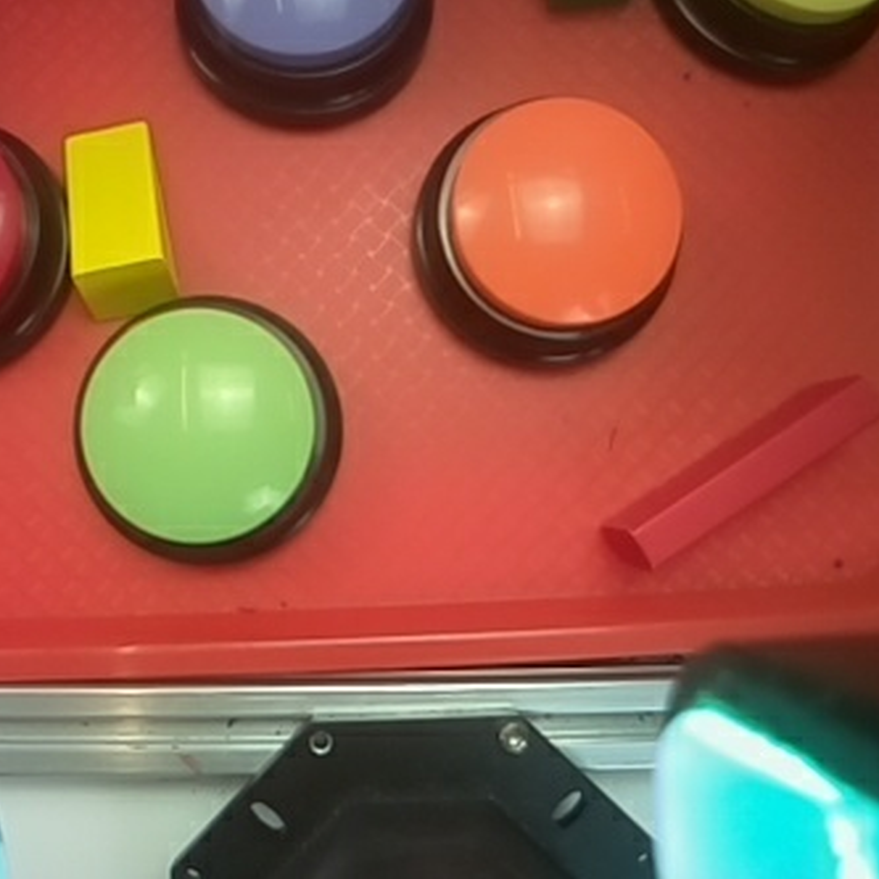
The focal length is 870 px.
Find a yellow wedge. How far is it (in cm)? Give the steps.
Pixel: (120, 217)
Edges: (69, 231), (163, 215)
Size in pixels = sqrt((163 - 69)**2 + (231 - 215)**2) = 95 px
True size ~ 3.1 cm
Distance = focal length * true size / size in pixels = 870 * 3.1 / 95 = 28.4 cm
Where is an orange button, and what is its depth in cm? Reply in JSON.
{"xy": [553, 223], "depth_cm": 26.1}
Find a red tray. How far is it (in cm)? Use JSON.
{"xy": [407, 582], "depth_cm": 29.3}
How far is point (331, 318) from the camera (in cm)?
29.5
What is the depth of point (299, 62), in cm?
26.8
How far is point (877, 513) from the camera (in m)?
0.296
